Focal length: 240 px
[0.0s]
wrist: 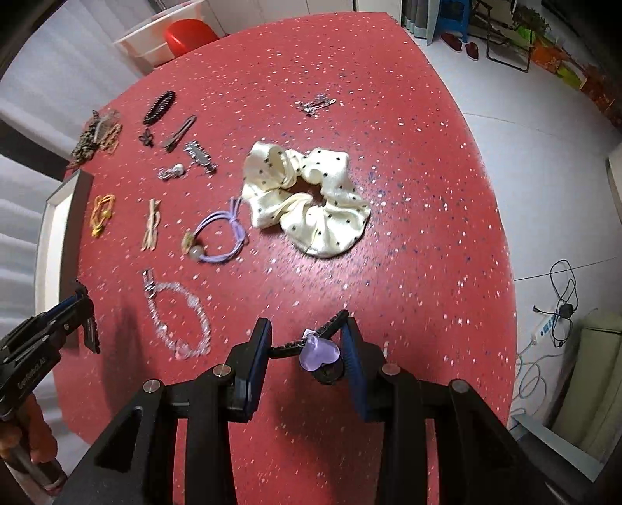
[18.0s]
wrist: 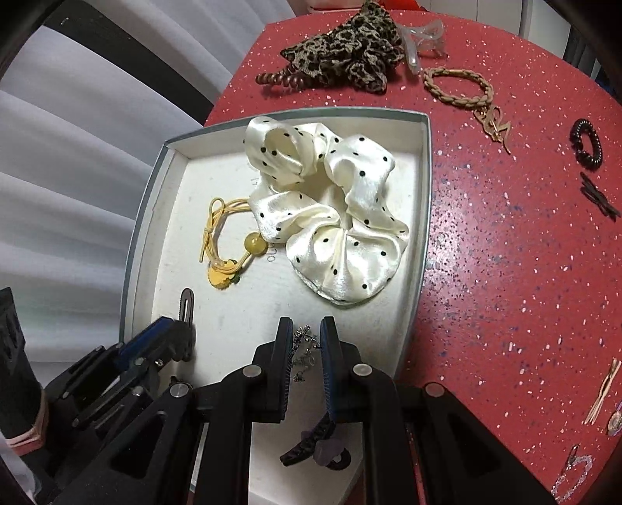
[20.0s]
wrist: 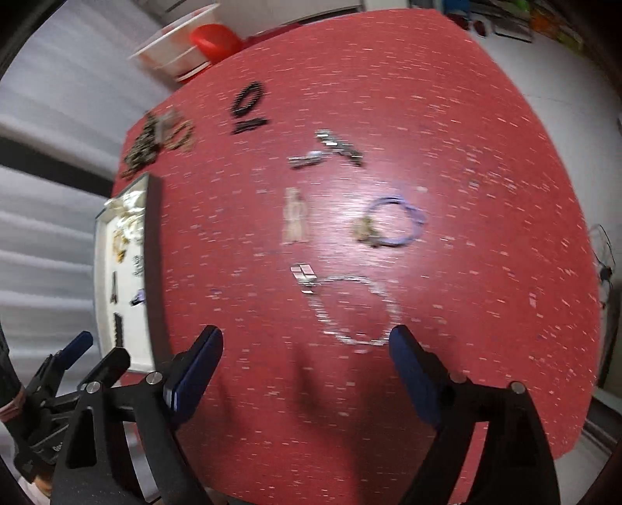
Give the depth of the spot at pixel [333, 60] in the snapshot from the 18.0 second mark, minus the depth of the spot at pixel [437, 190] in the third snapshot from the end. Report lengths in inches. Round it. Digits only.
-2
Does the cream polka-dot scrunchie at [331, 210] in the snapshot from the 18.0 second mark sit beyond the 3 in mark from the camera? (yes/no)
yes
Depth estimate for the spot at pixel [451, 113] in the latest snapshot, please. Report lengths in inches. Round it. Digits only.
7
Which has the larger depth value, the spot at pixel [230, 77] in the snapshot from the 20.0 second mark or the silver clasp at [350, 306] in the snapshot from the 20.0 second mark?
spot at pixel [230, 77] in the snapshot from the 20.0 second mark
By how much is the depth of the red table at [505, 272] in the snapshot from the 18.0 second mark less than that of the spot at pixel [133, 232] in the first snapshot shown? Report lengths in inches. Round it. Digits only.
5
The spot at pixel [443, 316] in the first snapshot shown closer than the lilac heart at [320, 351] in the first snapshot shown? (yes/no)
no
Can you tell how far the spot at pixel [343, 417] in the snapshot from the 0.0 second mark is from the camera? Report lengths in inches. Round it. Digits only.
6
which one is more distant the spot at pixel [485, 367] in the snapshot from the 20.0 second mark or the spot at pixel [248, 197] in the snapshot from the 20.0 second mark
spot at pixel [248, 197] in the snapshot from the 20.0 second mark
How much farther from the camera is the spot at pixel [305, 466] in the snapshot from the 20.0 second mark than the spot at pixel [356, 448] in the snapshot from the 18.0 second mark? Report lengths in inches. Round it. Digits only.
3
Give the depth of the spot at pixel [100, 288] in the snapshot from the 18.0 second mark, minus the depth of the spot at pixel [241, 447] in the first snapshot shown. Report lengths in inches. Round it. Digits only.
3
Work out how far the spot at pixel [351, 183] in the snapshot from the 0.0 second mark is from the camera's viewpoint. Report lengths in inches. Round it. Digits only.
7
